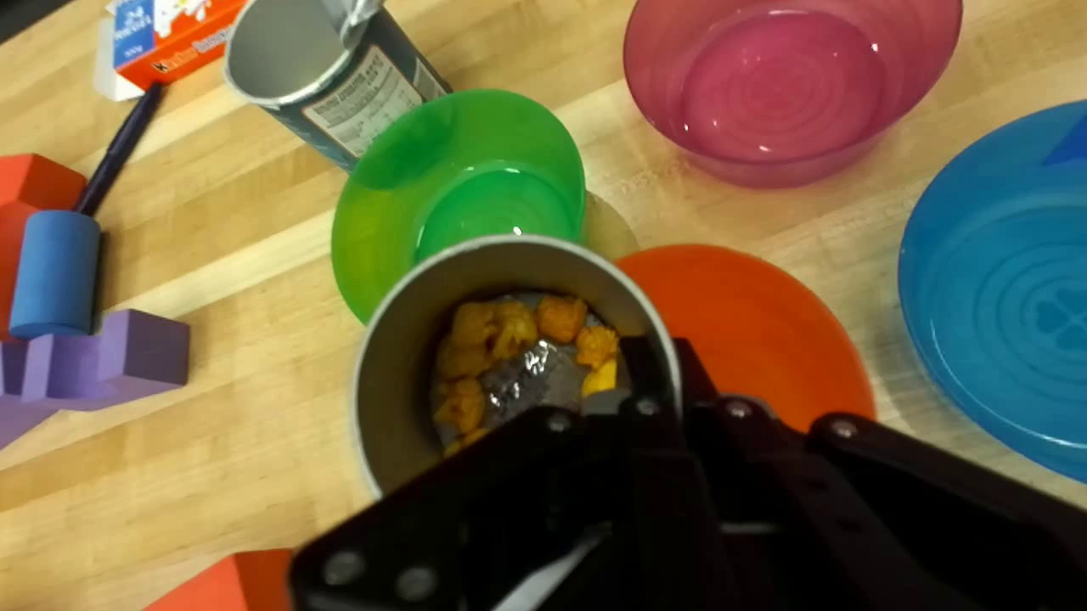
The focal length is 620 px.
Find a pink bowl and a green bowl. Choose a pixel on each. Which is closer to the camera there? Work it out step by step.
Pink bowl: pixel (771, 81), depth: about 28.3 cm
Green bowl: pixel (470, 172), depth: about 32.0 cm
Compare the depths: 28.3 < 32.0
Answer: pink bowl
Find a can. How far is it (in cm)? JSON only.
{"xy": [337, 87], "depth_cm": 26.4}
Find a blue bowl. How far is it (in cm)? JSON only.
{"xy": [994, 240], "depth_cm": 22.9}
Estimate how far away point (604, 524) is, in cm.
12.6
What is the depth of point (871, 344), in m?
0.238
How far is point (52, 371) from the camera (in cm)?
34.0
